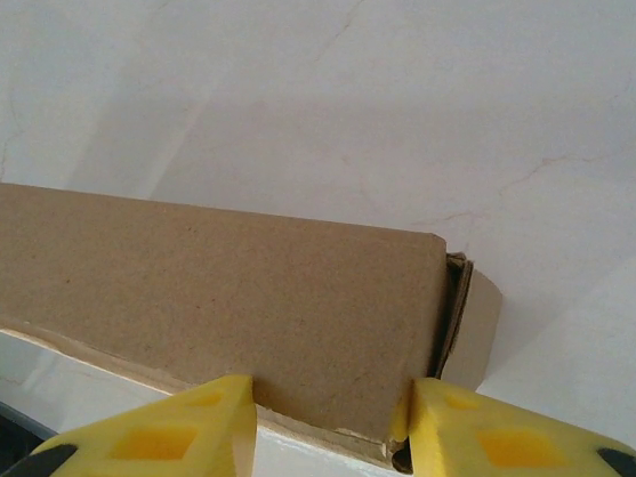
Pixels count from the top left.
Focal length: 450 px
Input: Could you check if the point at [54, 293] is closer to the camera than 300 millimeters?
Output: yes
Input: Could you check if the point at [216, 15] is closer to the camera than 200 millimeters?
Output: no
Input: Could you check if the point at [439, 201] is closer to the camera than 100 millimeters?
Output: no
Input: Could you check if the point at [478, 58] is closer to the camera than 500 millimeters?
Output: yes
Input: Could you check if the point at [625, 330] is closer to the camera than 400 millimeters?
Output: yes
